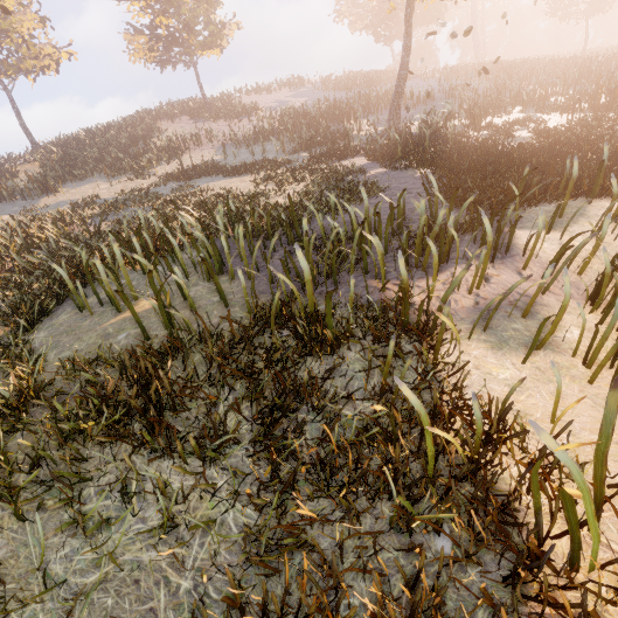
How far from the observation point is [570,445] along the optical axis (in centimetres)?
182

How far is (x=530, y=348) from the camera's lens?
158 inches

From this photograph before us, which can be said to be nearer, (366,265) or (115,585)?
(115,585)

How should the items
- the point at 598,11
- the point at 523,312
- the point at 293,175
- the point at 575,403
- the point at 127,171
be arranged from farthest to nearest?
the point at 598,11, the point at 127,171, the point at 293,175, the point at 523,312, the point at 575,403

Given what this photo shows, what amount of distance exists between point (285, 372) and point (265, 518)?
1.62 metres

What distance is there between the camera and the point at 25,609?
2531mm

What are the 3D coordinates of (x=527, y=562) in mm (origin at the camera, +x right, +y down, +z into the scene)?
(1379, 1602, 2186)

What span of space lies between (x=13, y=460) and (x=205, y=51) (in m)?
41.8

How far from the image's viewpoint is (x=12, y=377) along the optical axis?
436 centimetres

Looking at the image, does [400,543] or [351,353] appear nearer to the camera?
[400,543]

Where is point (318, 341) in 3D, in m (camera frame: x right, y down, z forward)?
(0.13, 0.42, 4.57)

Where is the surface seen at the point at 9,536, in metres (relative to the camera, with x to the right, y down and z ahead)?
(-2.31, 1.78, 2.89)

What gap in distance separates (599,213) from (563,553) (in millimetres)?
7580

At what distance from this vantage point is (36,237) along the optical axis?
12823 millimetres

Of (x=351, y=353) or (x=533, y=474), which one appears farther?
(x=351, y=353)

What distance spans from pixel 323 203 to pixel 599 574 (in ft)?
33.0

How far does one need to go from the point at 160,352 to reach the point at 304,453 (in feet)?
7.97

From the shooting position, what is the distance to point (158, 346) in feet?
17.0

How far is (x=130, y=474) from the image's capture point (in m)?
3.24

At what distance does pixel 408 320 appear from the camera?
178 inches

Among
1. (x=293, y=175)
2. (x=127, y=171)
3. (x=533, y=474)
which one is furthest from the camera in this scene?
(x=127, y=171)

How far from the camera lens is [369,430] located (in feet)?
11.1

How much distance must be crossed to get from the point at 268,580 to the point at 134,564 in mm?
1007
